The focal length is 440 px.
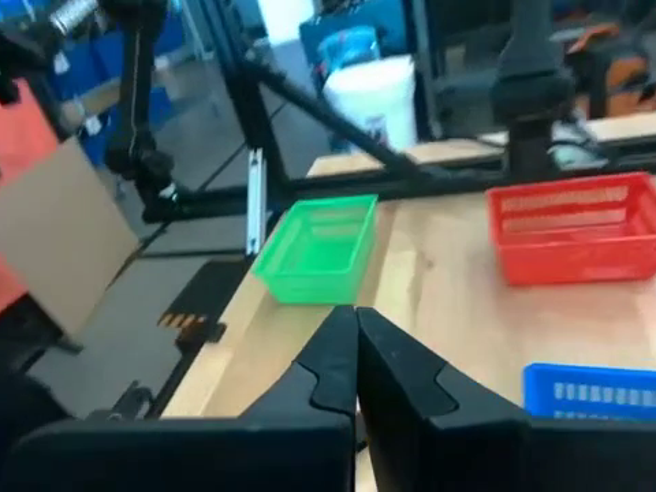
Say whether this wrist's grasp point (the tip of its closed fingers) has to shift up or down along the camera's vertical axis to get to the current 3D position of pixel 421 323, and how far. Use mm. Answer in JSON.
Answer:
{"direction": "down", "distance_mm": 56}

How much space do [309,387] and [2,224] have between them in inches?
89.04

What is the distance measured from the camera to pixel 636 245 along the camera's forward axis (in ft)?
1.249

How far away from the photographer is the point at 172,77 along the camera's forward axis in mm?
4418

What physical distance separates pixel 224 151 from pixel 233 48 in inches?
123.50

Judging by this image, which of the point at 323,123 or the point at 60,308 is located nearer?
the point at 323,123

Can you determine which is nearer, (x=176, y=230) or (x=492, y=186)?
(x=492, y=186)

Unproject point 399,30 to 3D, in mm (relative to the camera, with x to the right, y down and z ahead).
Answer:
(395, -1189, 2461)

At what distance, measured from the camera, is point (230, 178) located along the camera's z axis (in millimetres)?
3229

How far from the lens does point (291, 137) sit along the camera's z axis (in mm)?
3280

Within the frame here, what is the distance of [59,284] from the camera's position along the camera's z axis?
6.796ft

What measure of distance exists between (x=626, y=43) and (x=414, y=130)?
988 millimetres

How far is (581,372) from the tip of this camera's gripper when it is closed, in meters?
0.245

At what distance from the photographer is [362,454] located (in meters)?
0.338

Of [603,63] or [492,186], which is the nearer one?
[492,186]

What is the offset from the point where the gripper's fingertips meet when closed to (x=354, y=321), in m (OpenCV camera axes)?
(-0.002, -0.003, -0.014)

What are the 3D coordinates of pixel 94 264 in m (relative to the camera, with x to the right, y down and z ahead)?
(-1.251, 0.099, 2.330)

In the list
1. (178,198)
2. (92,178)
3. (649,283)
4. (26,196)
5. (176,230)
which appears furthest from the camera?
(176,230)

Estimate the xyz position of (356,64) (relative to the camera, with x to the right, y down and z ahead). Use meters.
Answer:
(0.155, -1.015, 2.494)

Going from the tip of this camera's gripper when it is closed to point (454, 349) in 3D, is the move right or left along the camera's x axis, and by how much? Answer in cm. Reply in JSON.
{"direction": "right", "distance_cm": 10.6}

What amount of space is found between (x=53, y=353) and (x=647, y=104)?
2793 mm

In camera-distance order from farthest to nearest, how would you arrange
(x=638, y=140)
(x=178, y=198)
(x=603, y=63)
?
(x=603, y=63), (x=178, y=198), (x=638, y=140)

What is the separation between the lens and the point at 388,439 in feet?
0.243

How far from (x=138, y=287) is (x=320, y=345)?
7.935 ft

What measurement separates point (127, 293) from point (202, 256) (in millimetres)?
424

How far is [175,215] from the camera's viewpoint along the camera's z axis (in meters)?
0.792

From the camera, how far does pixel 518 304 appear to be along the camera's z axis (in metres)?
0.426
